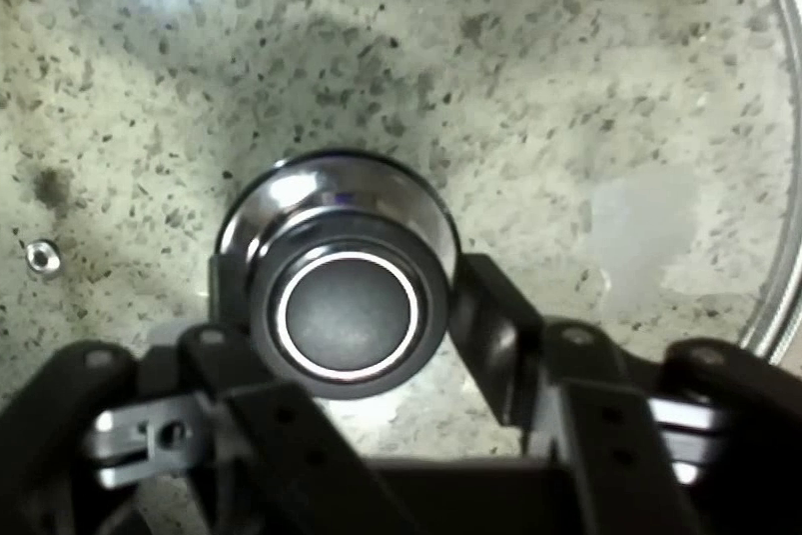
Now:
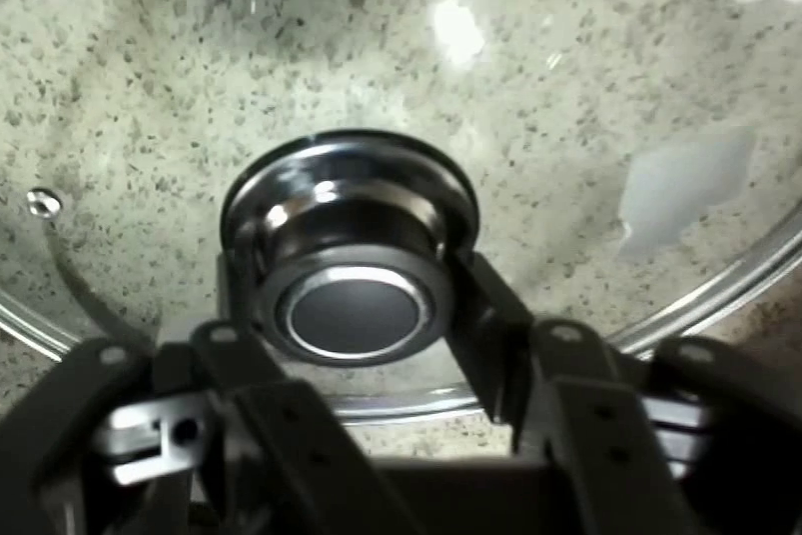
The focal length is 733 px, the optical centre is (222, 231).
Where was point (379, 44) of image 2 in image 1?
[486, 90]
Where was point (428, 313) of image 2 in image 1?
moved
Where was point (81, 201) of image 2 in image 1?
[65, 221]
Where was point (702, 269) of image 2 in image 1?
out of view
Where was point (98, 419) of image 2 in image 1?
on the gripper
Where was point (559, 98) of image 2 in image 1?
[694, 199]
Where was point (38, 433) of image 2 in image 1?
on the gripper
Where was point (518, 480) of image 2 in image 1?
on the gripper
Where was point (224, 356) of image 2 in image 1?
on the gripper
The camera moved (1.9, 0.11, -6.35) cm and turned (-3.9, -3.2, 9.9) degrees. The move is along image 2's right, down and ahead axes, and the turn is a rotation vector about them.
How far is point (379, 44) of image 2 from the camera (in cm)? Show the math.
In image 1: (486, 90)
Lens distortion: small
With the camera's turn undone = (486, 90) rotated by (3.9, 3.2, -9.9) degrees = (504, -15)
Disparity in x = 504 - 379 = 125 px
Pixels from centre = 504 - 222 = 282 px
Depth = (focal length × move right - pixels from centre × move ahead) / disparity = (733 × 1.9 - 282 × (-6.35)) / 125 = (1392.7 - (-1790.7)) / 125 = 3183.4 / 125 = 25.5 cm
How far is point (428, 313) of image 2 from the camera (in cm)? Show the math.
In image 1: it moved, so can't triangulate
Estimated depth ≈ 15.7 cm
